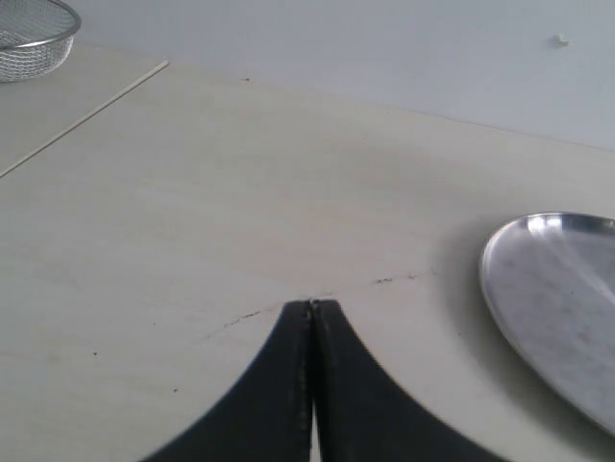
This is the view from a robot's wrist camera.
The depth of pixel (x=21, y=121) is 51 centimeters.
The z-distance from the camera to pixel (x=112, y=362) is 29 centimeters.
In the comparison between pixel (x=257, y=377) and pixel (x=611, y=126), the closer to the camera is pixel (x=257, y=377).
From pixel (x=21, y=121) to pixel (x=611, y=126) it is 71 centimeters.
Depth comparison of pixel (x=213, y=161) and pixel (x=360, y=404): the farther is pixel (x=213, y=161).
